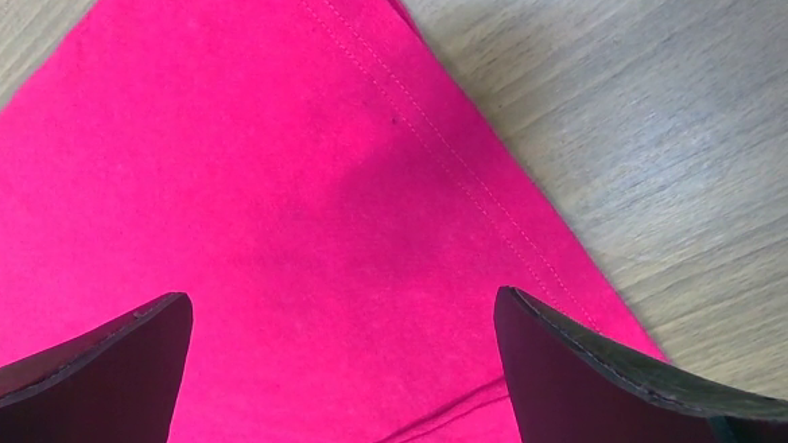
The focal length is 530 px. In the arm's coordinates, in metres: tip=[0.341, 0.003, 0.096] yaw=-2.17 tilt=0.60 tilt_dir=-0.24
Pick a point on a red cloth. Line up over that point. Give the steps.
Red cloth: pixel (244, 136)
Where the gripper would land: (387, 229)
Error right in the picture ≈ -0.059 m
Error up in the picture ≈ 0.036 m
Picture right, in the arm's axes = (cos(yaw), sin(yaw)) = (cos(-2.17), sin(-2.17)) = (-0.564, -0.826)
Picture up, in the arm's axes = (-sin(yaw), cos(yaw)) = (0.826, -0.564)
Move = error right * picture right + error up * picture up = -0.059 * (-0.564, -0.826) + 0.036 * (0.826, -0.564) = (0.063, 0.028) m
Goal = tip + move = (0.341, 0.003) + (0.063, 0.028) = (0.404, 0.031) m
Length of the move = sqrt(0.063^2 + 0.028^2) = 0.069 m
Lined up before moving (within 0.02 m)? 0.069 >= 0.02, so no
